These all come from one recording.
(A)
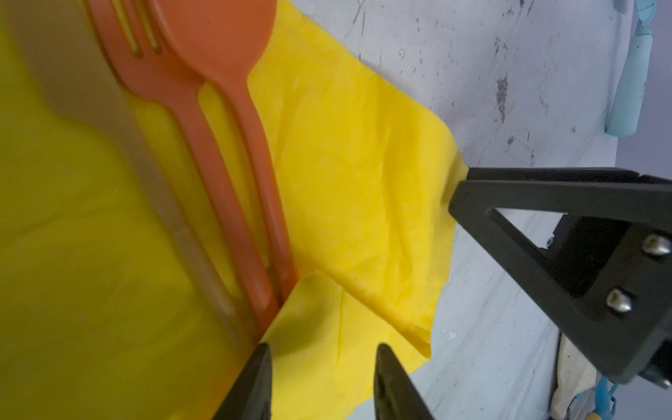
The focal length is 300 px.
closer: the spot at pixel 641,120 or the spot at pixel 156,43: The spot at pixel 156,43.
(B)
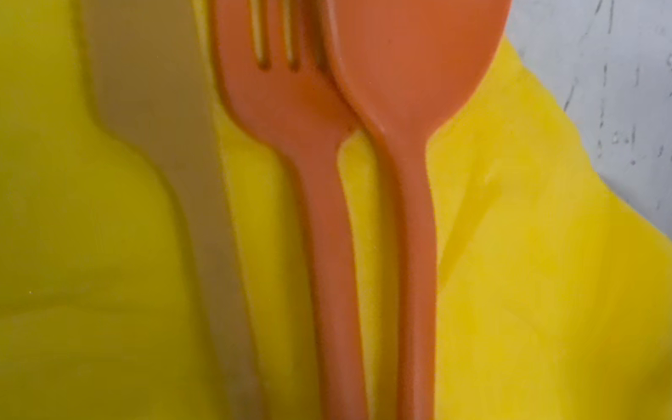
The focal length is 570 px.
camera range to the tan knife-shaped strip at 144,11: 8.3 centimeters.
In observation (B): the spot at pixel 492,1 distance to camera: 10.2 centimeters.
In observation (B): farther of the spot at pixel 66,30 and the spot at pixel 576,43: The spot at pixel 576,43.
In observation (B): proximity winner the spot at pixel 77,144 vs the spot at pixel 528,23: The spot at pixel 77,144.
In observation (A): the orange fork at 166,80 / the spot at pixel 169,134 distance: 1.3 centimeters.
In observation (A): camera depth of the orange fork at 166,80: 7.5 centimeters.
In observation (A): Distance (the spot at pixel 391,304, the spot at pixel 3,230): 13.3 centimeters.
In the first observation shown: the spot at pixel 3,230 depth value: 6.3 centimeters.
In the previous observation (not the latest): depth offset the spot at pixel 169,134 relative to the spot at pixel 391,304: -6.4 centimeters.
